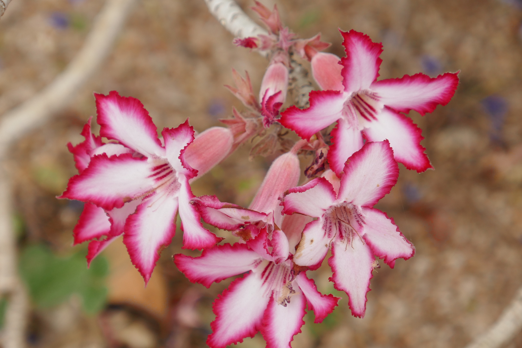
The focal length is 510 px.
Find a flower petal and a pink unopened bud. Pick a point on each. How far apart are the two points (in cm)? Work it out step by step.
Flower petal: pixel (111, 181), depth ≈ 14.0 cm
Pink unopened bud: pixel (274, 87), depth ≈ 15.2 cm
Gap in the image plane ≈ 5.3 cm
Depth gap = 15.2 - 14.0 = 1.2 cm
Total distance = √(gap in the image plane² + depth gap²) = √(5.3² + 1.2²) = 5.4 cm
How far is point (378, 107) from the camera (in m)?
0.147
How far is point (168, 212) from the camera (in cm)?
14.1
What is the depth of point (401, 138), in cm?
14.1
